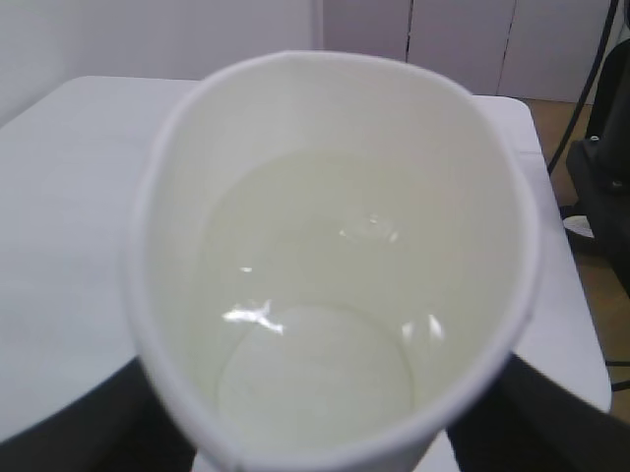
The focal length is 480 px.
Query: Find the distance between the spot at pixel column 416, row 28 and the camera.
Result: Around 209.2 cm
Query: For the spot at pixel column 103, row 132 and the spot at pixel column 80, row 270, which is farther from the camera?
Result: The spot at pixel column 103, row 132
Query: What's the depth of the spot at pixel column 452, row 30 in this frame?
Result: Around 207.5 cm
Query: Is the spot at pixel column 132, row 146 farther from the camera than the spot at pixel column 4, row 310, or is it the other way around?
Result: The spot at pixel column 132, row 146
